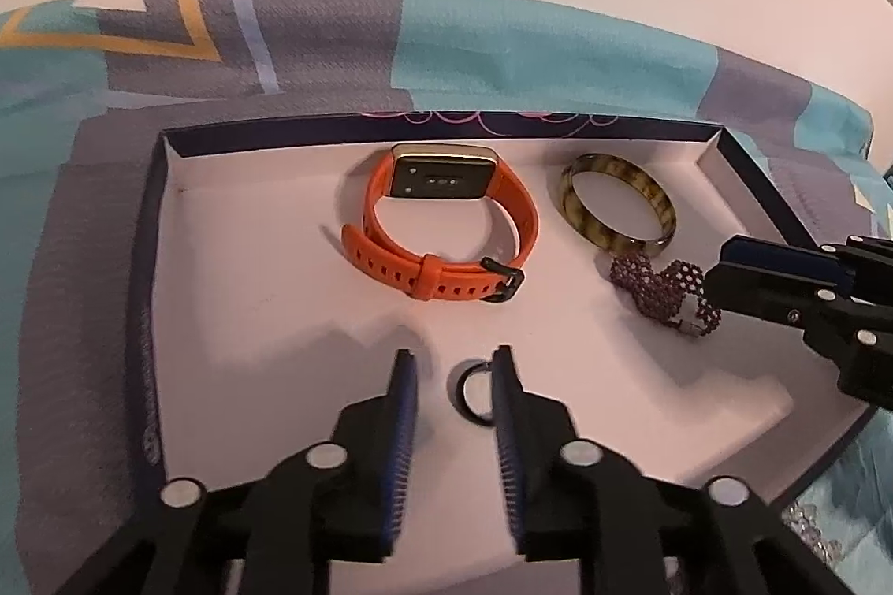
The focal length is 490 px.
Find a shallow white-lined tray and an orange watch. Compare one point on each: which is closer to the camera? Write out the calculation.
Shallow white-lined tray: at (270, 334), depth: about 14.6 cm
Orange watch: at (410, 170), depth: about 18.6 cm
Compare the depths: 14.6 < 18.6
Answer: shallow white-lined tray
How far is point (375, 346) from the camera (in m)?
0.154
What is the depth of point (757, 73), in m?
0.352
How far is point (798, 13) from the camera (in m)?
0.324
